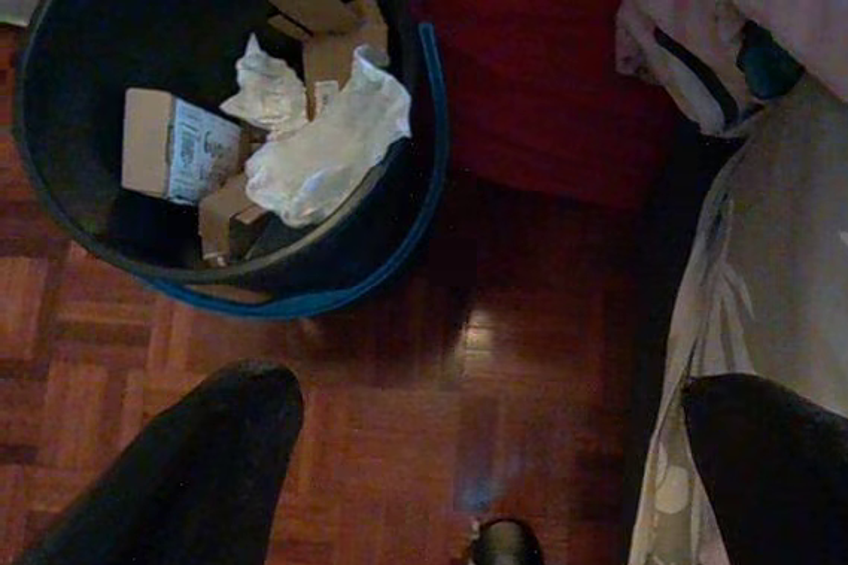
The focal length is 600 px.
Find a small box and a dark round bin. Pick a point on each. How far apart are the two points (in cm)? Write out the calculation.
Small box: at (181, 148), depth ~ 51.6 cm
Dark round bin: at (91, 48), depth ~ 47.3 cm
Gap across the image ~ 8.1 cm
Depth gap = 51.6 - 47.3 = 4.3 cm
Distance = sqrt(gap across the image**2 + depth gap**2) = sqrt(8.1**2 + 4.3**2) = 9.2 cm
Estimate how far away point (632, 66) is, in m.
0.462
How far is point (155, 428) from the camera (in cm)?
7.2
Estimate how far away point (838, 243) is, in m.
0.259
